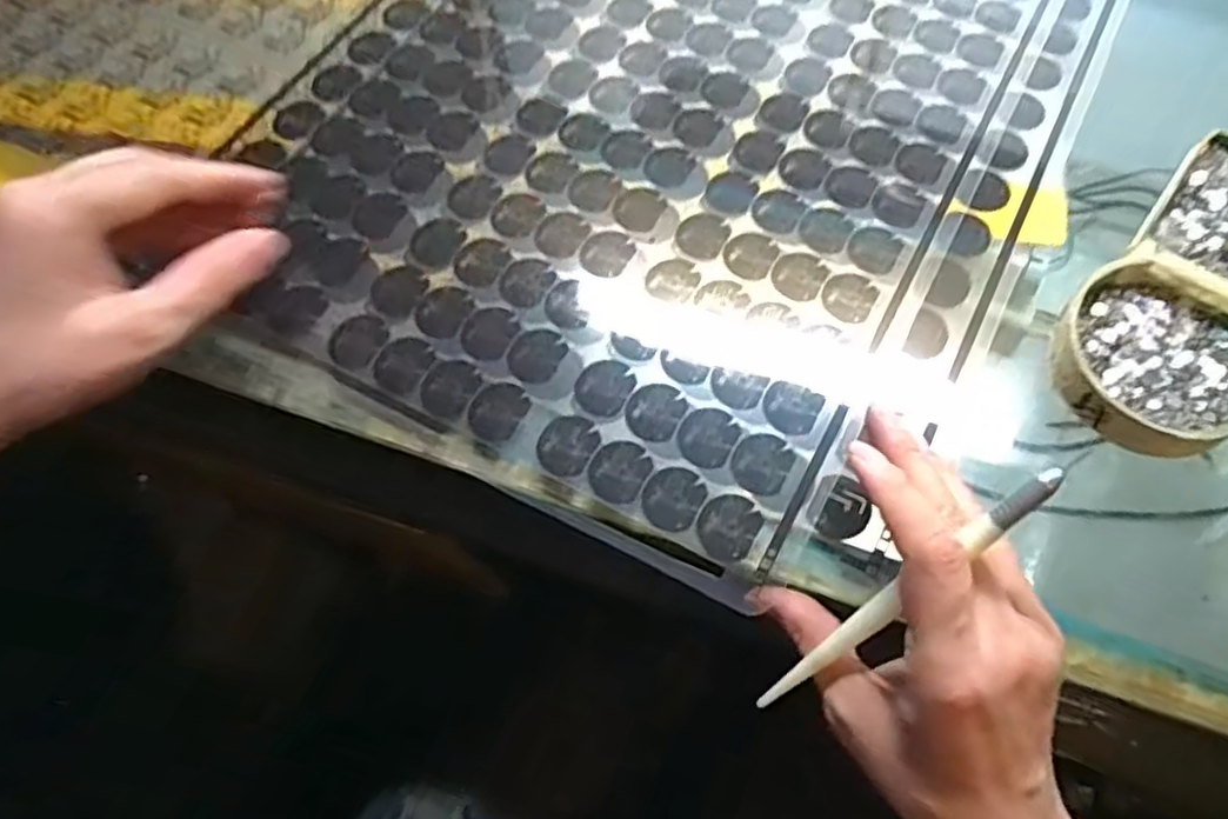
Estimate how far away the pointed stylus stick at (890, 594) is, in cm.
25.8
